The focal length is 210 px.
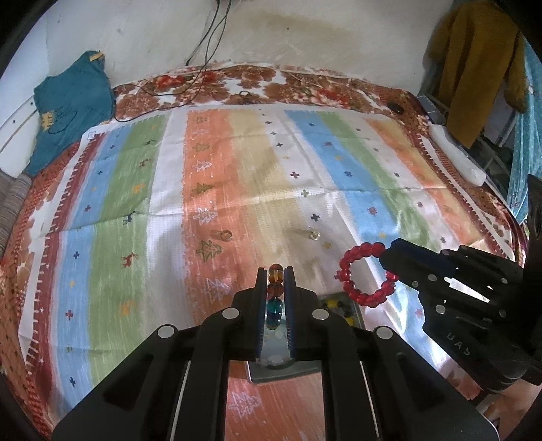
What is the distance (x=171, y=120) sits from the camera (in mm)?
501

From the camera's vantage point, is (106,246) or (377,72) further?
(377,72)

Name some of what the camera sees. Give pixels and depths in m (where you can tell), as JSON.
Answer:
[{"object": "teal garment", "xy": [73, 108]}, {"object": "multicoloured bead bracelet", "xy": [275, 293]}, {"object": "striped cloth", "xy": [236, 189], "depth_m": 0.388}]

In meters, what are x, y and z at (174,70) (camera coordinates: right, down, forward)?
(-0.438, -0.675, 0.651)

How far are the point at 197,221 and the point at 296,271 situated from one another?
0.183m

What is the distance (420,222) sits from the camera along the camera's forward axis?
416 millimetres

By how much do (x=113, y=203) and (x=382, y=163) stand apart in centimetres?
68.4

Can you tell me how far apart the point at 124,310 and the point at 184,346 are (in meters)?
0.256

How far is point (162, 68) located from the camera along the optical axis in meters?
0.629

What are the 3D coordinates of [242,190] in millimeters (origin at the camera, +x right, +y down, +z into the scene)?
(-60, -64, 389)

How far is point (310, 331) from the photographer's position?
0.236 feet

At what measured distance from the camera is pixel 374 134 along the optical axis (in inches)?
25.23

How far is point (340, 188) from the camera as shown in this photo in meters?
0.430

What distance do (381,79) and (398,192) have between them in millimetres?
881

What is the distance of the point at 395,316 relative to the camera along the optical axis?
0.272m

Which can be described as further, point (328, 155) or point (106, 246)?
point (328, 155)

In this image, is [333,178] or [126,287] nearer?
[126,287]

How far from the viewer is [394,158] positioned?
22.45 inches
